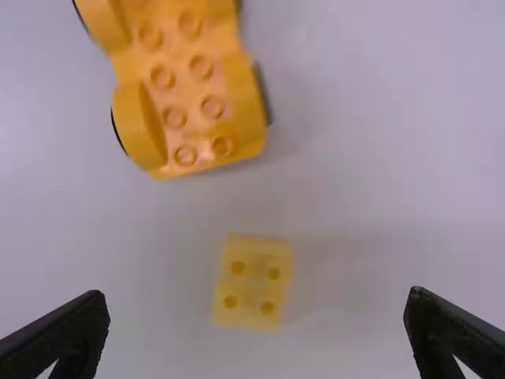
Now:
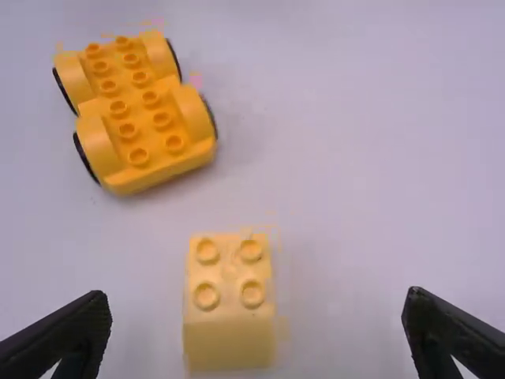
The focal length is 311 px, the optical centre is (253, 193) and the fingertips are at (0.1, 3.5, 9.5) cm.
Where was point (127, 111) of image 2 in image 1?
[170, 83]
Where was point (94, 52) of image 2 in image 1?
out of view
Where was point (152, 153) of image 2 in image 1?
[198, 150]
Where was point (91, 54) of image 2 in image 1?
out of view
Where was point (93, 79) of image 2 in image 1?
[125, 16]
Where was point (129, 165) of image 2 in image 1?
[172, 160]
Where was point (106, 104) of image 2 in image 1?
[145, 67]
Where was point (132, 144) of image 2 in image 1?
[175, 132]
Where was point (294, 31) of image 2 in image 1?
out of view
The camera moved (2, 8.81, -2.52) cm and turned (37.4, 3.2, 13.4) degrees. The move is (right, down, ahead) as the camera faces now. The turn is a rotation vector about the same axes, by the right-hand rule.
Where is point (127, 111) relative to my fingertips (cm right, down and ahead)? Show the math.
Match in image 1: (170, 83)
Lens distortion: small
Without the rotation = (170, 83) rotated by (-37.4, -3.2, -13.4) degrees = (151, 317)
Parallax in y = 317 − 111 = 206 px
Pixels from centre = 317 − 193 = 124 px
Depth = (focal length × move down − pixels from centre × move ahead) / parallax = (311 × 8.81 − 124 × (-2.52)) / 206 = (2739.91 − (-312.48)) / 206 = 3052.39 / 206 = 14.8 cm
Right of the camera = (x − centre x) × depth / focal length = (127 − 253) × 14.8 / 311 = -6.0 cm
Down from the camera = (y − centre y) × depth / focal length = (111 − 193) × 14.8 / 311 = -3.9 cm
From the fingertips = (right, down, depth) − fingertips = (-6.0, -3.9, 14.8) − (0.1, 3.5, 9.5) = (-6.1, -7.4, 5.3) cm
Between the fingers? no
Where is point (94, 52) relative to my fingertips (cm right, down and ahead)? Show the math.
Match in image 1: out of view, so can't triangulate
Depth ≈ 16.0 cm
Right of the camera = (x − centre x) × depth / focal length = (94 − 253) × 16.0 / 311 = -8.2 cm
Down from the camera = (y − centre y) × depth / focal length = (52 − 193) × 16.0 / 311 = -7.3 cm
From the fingertips = (right, down, depth) − fingertips = (-8.2, -7.3, 16.0) − (0.1, 3.5, 9.5) = (-8.3, -10.8, 6.5) cm
Between the fingers? no
